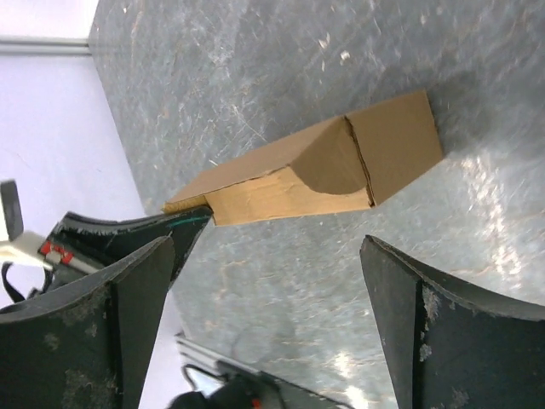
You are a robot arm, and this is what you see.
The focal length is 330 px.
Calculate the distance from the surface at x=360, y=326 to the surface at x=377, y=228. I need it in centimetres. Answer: 11.2 cm.
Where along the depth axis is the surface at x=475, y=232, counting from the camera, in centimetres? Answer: 22.8 cm.
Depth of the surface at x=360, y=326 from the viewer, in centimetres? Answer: 33.3 cm.
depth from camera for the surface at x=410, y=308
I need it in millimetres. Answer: 100 mm.
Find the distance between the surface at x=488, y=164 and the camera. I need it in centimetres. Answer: 21.1 cm.
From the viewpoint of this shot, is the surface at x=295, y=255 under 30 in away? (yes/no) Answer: Yes.
